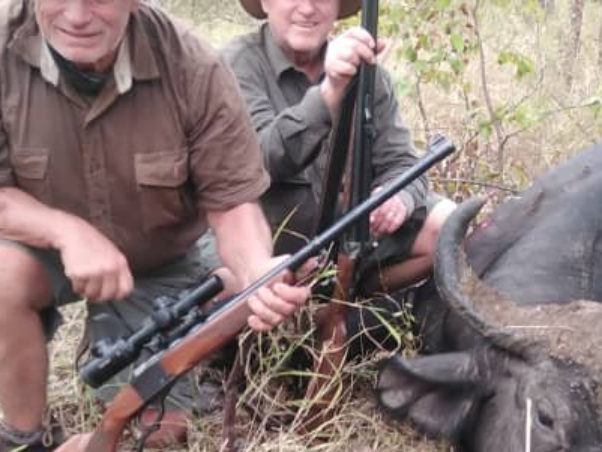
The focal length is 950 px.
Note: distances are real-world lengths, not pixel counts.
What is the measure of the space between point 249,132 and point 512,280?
1093 millimetres

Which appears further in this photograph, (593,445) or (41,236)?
(41,236)

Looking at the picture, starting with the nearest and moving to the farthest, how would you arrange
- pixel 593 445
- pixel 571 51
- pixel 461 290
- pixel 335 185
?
pixel 593 445, pixel 461 290, pixel 335 185, pixel 571 51

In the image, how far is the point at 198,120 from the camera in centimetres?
343

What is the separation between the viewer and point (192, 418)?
3502 millimetres

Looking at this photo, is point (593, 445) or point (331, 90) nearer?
point (593, 445)

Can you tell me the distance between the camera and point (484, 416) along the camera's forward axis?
2.95 meters

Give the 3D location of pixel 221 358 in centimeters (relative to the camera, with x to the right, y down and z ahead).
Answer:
(-32, 55, 397)

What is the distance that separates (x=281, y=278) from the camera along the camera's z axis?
308 cm

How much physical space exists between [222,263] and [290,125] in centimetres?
70

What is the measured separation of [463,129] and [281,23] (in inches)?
80.9

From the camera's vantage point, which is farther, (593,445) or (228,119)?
(228,119)

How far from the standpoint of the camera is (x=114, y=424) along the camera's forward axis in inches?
114

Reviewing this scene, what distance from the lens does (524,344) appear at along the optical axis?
9.31ft

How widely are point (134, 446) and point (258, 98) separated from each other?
1.76 m

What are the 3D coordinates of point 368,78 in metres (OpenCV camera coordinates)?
(0.26, -0.55, 3.62)

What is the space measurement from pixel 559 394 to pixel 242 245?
1.30 meters

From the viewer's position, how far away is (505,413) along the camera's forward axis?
2830 millimetres

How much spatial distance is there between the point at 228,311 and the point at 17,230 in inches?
31.4

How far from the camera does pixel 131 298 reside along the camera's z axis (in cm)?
375

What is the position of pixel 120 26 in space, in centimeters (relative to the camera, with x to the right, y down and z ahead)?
(-58, -65, 321)

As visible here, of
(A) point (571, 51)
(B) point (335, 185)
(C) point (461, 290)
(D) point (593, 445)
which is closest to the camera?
(D) point (593, 445)

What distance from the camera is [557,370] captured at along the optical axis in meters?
2.74
